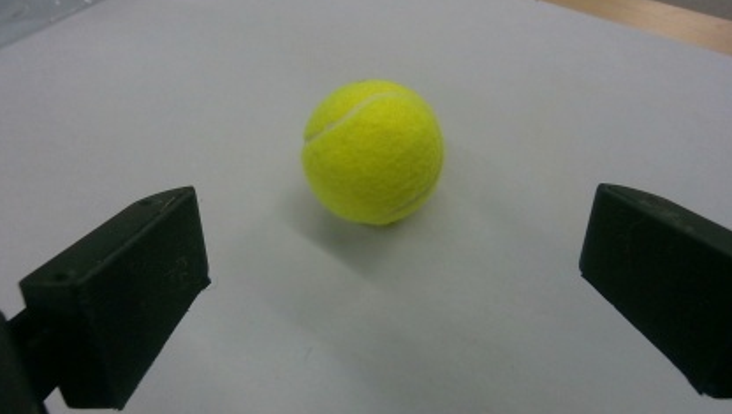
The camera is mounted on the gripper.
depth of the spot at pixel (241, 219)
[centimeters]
~19.8cm

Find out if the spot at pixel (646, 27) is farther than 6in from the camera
Yes

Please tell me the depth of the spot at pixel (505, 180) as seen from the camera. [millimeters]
~210mm

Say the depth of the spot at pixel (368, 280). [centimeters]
~17.8cm

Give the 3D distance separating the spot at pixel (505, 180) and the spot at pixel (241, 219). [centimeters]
~14.3cm

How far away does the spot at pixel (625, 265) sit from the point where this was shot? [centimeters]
~7.8cm

